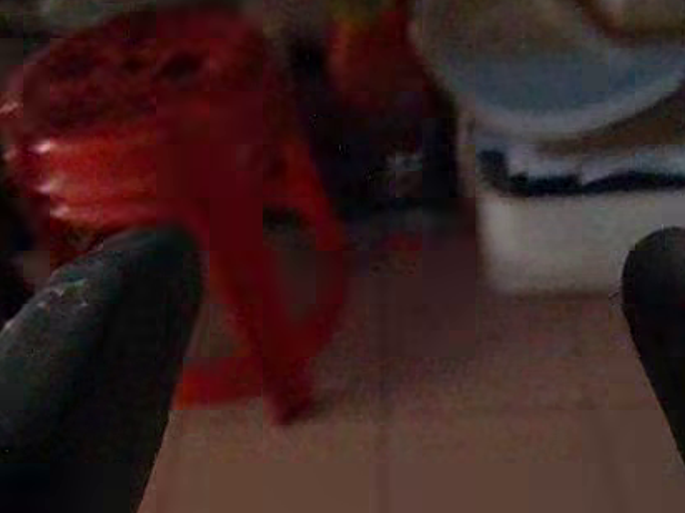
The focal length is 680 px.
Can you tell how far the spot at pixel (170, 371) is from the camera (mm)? About 93 mm.
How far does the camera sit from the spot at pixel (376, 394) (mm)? Its depth is about 902 mm.
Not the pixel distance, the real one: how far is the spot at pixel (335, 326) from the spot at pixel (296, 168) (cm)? About 20.9 cm.
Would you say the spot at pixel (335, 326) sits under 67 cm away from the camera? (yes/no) No.
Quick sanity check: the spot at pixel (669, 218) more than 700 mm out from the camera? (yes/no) Yes.
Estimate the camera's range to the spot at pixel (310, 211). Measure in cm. Somewhere near 93.1 cm.
